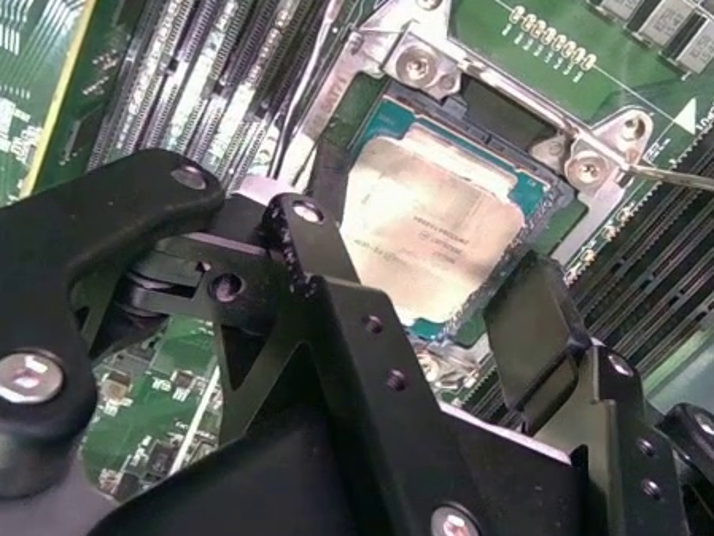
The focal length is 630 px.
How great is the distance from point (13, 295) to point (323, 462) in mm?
40

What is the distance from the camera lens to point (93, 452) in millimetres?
210

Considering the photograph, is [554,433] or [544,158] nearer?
[554,433]

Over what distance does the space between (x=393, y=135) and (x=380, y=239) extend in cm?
2.6

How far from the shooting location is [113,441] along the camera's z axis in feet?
0.678

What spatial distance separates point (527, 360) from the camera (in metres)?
0.137

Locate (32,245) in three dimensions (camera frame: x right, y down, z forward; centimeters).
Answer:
(-4.0, -0.3, 8.0)

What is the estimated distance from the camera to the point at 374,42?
0.134m

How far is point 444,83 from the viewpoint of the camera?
5.33 inches

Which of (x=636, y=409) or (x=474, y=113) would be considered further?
(x=474, y=113)

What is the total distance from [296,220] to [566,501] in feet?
0.207

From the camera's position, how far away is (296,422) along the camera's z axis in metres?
0.079

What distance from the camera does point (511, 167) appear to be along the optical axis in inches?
5.63

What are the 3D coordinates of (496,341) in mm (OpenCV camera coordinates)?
(34, 18, 154)

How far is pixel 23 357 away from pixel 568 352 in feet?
0.318

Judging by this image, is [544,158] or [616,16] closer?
[616,16]

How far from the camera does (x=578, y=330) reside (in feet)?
0.424

